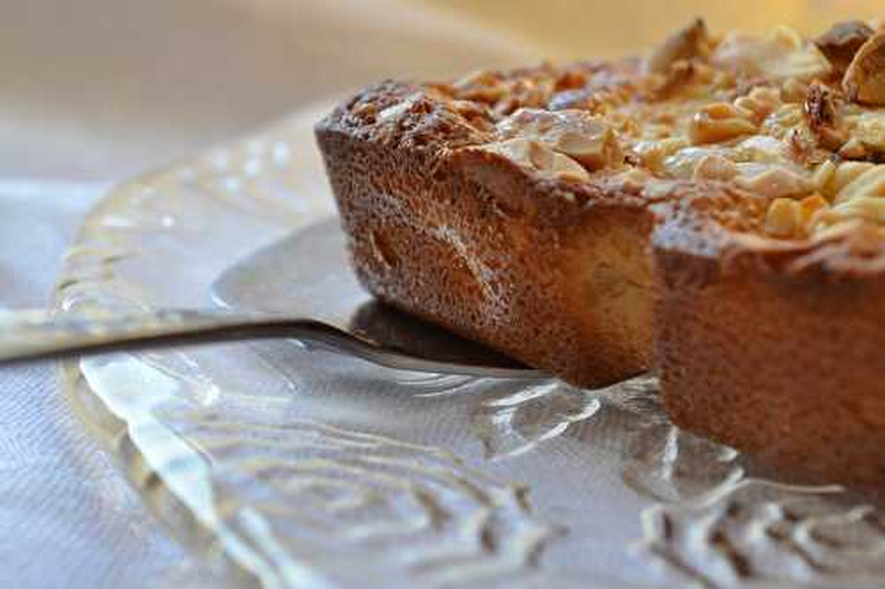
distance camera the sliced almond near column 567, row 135 0.403 meters
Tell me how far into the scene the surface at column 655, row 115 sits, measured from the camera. 0.446 meters
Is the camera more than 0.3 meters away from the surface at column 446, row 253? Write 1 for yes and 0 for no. 1
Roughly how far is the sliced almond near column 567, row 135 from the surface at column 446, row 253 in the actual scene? 0.038 meters
